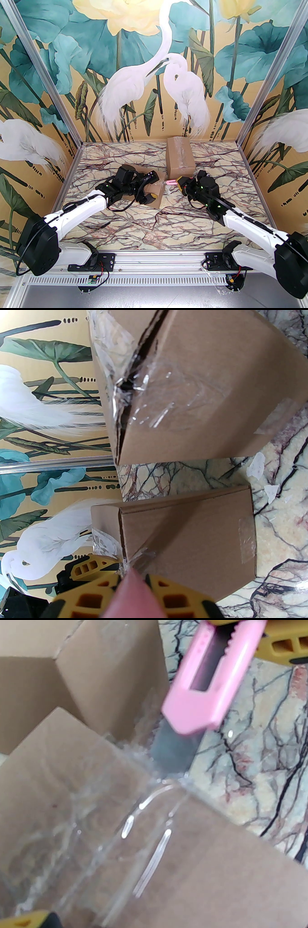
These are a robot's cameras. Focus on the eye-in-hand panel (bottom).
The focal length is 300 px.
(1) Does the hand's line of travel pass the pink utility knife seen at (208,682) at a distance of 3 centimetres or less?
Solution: No
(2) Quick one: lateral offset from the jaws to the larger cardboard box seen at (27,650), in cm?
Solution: Left by 7.7 centimetres
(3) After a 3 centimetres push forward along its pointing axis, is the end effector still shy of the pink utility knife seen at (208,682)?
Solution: Yes
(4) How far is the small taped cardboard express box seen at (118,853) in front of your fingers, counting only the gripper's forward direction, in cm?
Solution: 1.6 centimetres
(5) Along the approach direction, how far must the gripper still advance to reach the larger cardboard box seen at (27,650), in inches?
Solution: 4.2 inches
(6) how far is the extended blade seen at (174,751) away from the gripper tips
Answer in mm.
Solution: 60 millimetres
